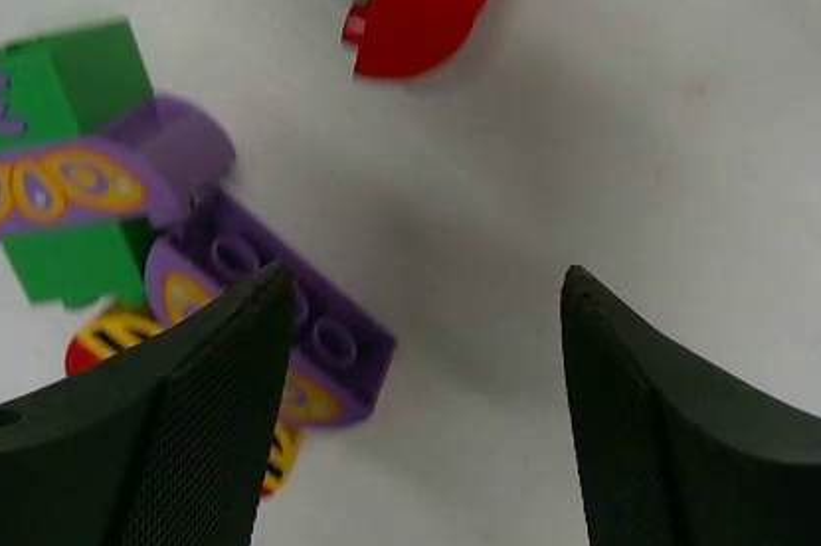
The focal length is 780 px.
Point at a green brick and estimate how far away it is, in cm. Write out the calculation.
Location: (46, 88)
Endpoints: (26, 41), (51, 140)
Apparent span = √((51 - 26)² + (140 - 41)²) = 102 px
Actual span ≈ 2.1 cm
Distance from the camera = focal length · actual span / apparent span = 780 · 2.1 / 102 = 16.1 cm
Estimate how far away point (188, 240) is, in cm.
17.7
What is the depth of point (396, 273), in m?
0.202
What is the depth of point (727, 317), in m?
0.194
